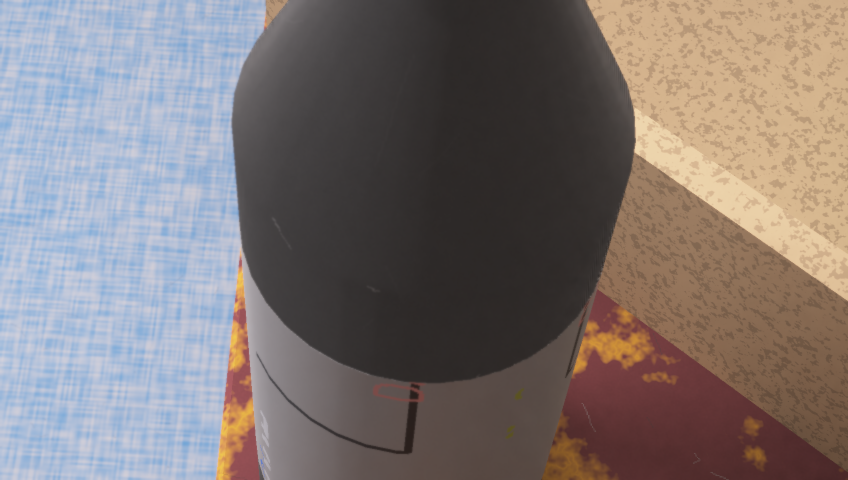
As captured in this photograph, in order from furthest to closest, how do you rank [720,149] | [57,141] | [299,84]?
[57,141]
[720,149]
[299,84]

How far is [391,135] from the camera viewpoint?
28.7cm

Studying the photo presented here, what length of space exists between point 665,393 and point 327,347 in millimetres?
193

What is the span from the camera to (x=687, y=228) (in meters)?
0.465

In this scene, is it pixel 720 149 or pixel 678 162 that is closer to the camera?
pixel 678 162

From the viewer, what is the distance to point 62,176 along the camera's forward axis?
149.7 cm

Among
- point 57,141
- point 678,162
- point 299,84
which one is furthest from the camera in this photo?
point 57,141

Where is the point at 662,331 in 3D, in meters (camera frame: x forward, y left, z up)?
(0.512, -0.071, -0.027)

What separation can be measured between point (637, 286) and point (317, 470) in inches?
5.78

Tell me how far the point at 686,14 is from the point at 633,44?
0.023 meters

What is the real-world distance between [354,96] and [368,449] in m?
0.106

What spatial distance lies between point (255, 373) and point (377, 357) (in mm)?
68

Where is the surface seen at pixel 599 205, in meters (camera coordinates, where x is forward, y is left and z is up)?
(0.312, -0.032, 0.006)

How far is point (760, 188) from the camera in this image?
539 mm

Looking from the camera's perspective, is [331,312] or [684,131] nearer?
[331,312]

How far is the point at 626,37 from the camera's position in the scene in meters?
0.565

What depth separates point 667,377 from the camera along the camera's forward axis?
50.7 centimetres

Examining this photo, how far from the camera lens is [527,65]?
28.3cm

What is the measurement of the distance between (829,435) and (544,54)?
24.1 centimetres

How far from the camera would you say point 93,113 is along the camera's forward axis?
5.025 ft

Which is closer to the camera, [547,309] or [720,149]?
[547,309]

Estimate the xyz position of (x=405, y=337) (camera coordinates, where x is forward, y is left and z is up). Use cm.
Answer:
(32.0, 0.3, -1.8)

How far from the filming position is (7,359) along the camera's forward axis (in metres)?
1.408
